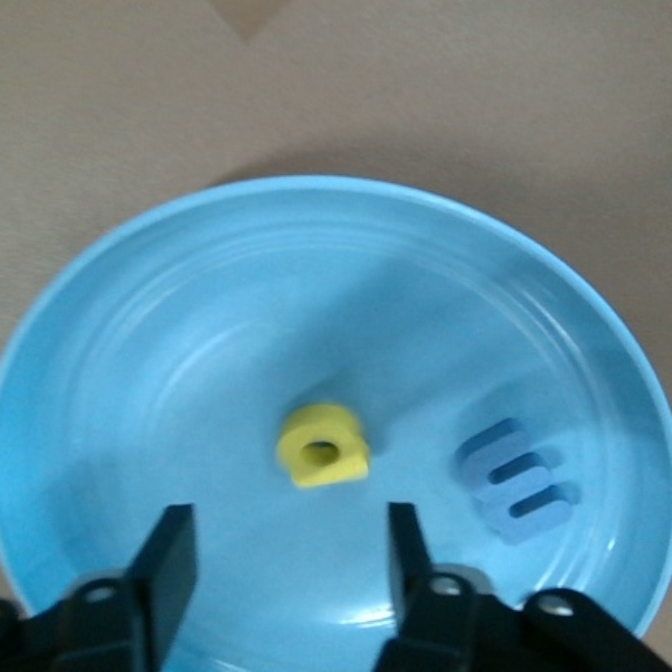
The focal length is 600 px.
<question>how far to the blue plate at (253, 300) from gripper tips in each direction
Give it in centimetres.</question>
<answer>1.1 cm left, 6.3 cm up, 1.0 cm forward.</answer>
